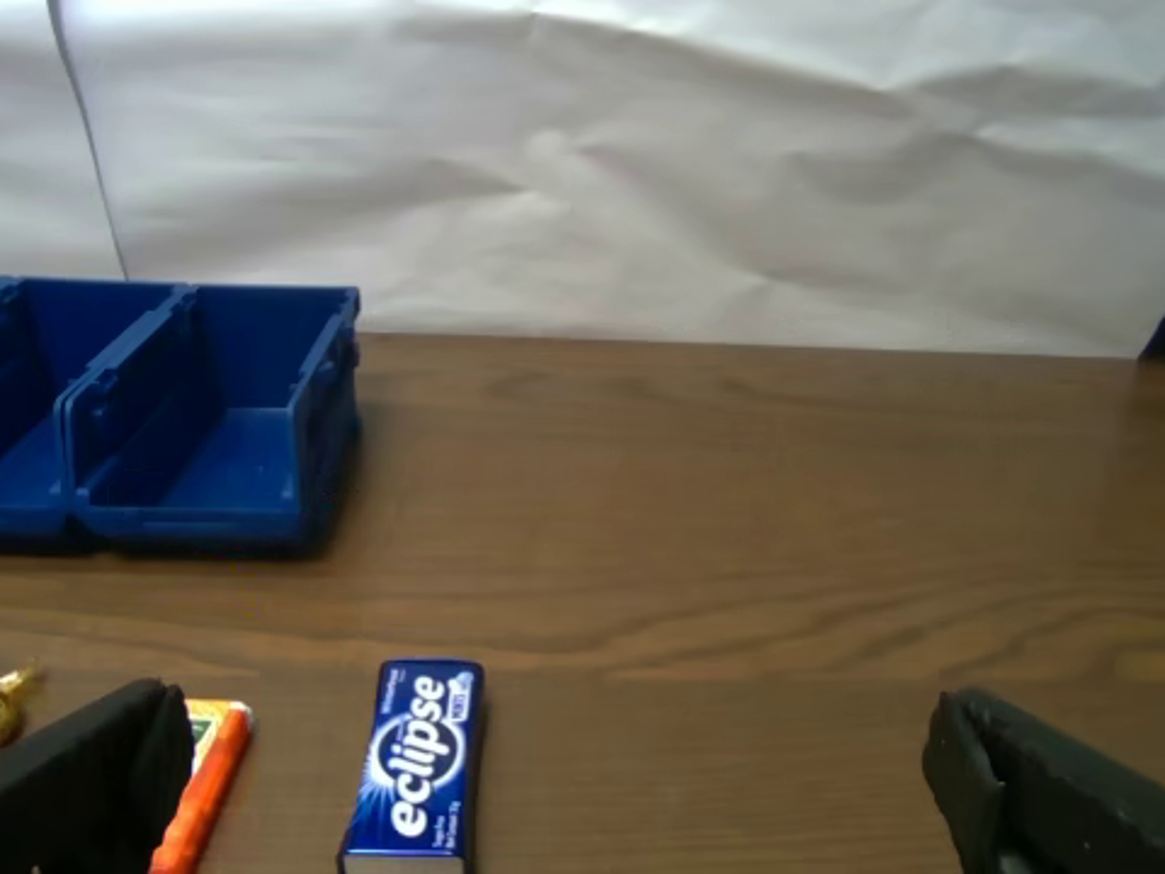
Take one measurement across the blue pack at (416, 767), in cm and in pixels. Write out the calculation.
Real span ≈ 3.6 cm
Endpoints: (365, 763), (477, 773)
Apparent span = √((477 - 365)² + (773 - 763)²) = 112 px
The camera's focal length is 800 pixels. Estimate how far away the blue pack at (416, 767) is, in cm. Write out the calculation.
Distance from the camera = focal length × real span / apparent span = 800 × 3.6 / 112 = 25.7 cm
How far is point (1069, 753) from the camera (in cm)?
7.7
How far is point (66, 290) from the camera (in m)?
0.450
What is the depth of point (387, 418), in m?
0.499
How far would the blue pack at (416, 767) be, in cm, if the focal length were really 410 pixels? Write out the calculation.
Distance from the camera = focal length × real span / apparent span = 410 × 3.6 / 112 = 13.2 cm
